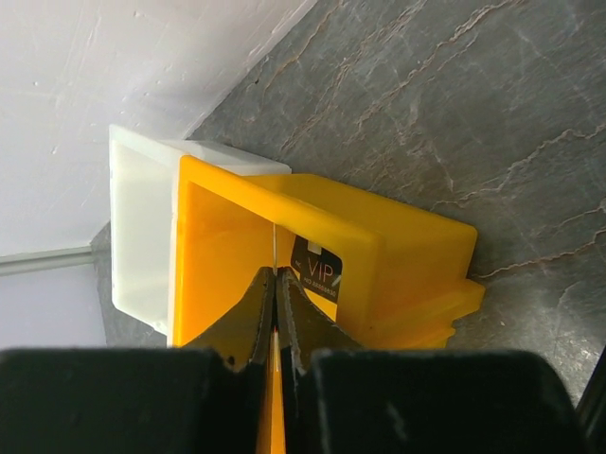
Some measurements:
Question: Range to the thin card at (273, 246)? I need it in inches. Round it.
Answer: roughly 9 inches

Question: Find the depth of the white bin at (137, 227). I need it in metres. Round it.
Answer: roughly 0.30 metres

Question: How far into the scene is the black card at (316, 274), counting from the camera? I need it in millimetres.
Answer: roughly 225 millimetres

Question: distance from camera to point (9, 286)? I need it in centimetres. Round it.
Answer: roughly 68 centimetres

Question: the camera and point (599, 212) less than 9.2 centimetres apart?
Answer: no

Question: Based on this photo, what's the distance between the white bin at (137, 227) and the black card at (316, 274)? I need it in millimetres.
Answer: roughly 152 millimetres

